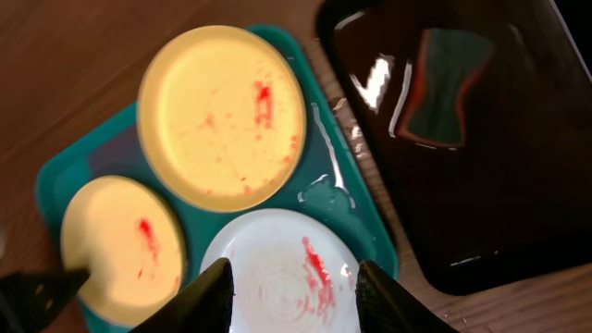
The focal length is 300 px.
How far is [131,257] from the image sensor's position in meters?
0.39

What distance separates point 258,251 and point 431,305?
0.18 metres

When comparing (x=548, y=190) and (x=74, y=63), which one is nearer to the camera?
(x=548, y=190)

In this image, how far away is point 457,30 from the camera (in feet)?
0.84

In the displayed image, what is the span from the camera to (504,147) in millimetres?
256

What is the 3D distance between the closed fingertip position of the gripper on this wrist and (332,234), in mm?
207

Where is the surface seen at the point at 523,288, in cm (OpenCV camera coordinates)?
(20.2, 10.8, 26.1)

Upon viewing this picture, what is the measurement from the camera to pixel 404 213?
0.28 metres

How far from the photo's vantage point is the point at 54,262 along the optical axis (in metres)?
0.43

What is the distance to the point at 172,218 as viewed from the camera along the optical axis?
35.8 centimetres

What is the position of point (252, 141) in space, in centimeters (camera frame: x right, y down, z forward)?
(-4.3, -2.5, 31.8)

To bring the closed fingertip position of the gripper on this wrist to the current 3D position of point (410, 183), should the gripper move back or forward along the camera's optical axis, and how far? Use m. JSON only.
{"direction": "forward", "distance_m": 0.185}

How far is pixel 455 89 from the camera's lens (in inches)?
10.25

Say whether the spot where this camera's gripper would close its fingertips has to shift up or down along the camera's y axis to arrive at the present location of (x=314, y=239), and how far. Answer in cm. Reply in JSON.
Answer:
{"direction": "down", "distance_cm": 3.9}

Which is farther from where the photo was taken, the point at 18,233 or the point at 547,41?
the point at 18,233

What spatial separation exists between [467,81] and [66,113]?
483mm

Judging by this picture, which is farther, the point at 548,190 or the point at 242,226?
the point at 242,226

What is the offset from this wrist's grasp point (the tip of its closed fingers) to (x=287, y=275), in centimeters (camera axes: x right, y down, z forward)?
(-0.6, 8.1, 22.1)

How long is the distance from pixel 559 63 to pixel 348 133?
17.7 cm

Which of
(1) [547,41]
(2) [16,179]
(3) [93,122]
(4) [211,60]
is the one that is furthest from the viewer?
(2) [16,179]

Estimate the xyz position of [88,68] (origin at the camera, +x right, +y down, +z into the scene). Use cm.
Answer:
(-26.7, -12.6, 38.7)

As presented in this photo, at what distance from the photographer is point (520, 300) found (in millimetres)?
262

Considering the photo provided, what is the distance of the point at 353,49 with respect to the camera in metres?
0.29

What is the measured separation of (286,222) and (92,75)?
0.32 m

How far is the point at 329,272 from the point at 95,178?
326 mm

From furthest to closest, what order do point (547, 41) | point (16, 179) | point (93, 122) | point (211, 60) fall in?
point (16, 179) → point (93, 122) → point (211, 60) → point (547, 41)

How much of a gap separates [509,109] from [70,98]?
0.51 meters
